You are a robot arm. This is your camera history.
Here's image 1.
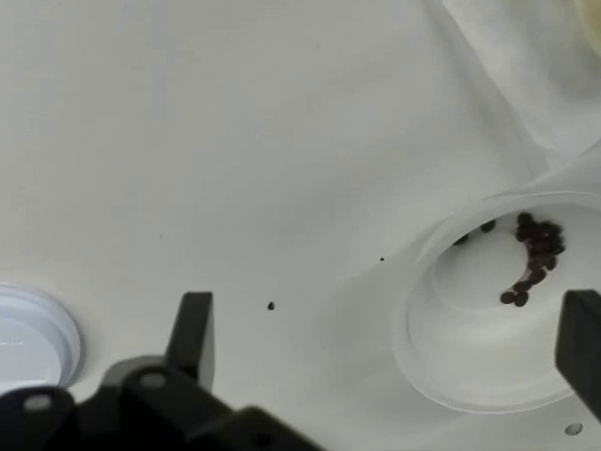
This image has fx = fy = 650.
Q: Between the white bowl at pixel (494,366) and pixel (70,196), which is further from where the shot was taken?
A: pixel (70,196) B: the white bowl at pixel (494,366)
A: B
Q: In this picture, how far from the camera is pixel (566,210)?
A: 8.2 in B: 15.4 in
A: B
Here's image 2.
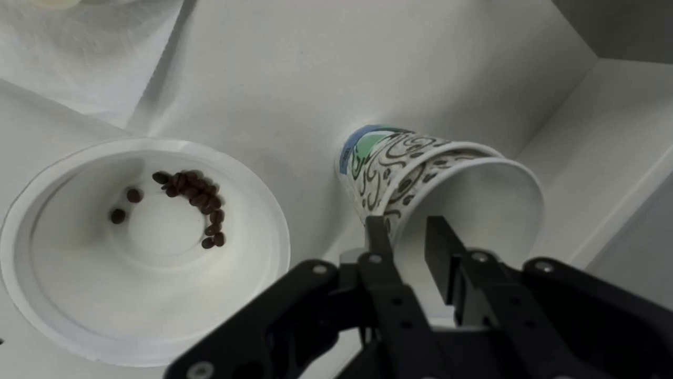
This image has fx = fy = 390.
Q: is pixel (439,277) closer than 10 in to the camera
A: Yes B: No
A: A
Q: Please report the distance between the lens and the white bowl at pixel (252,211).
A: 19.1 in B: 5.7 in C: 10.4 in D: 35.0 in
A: C
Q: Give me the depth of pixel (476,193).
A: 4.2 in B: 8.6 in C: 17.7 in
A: B
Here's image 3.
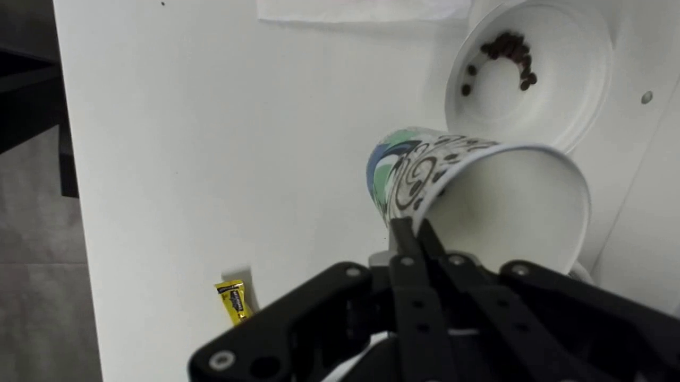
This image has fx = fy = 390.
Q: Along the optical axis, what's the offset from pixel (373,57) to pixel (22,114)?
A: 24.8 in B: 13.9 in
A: B
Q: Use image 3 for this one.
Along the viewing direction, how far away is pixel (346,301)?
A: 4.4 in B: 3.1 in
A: A
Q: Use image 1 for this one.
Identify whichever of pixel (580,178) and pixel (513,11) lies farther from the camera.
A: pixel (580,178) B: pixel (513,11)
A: A
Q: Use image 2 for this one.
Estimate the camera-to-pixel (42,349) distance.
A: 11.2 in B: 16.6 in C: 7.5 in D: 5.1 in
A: A
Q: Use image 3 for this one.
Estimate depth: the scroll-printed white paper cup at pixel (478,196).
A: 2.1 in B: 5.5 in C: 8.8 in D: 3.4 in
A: C
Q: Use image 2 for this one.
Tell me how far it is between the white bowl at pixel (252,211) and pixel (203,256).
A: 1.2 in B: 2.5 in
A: B
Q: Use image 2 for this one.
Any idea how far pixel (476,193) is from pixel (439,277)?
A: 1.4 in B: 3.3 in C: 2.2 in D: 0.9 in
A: B
